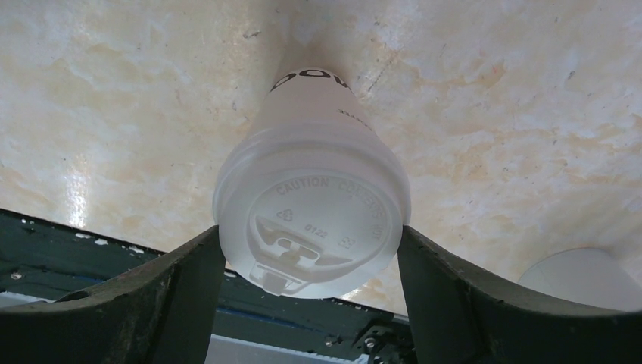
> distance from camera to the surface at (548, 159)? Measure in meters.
Depth: 0.27 m.
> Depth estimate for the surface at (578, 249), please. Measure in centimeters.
Maybe 35 cm.
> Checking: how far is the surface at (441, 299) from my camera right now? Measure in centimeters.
Estimated at 9 cm.
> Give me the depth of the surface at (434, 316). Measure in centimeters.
Maybe 10 cm.
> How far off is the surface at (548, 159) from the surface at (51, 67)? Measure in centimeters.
It's about 38 cm.
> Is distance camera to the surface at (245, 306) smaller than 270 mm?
no
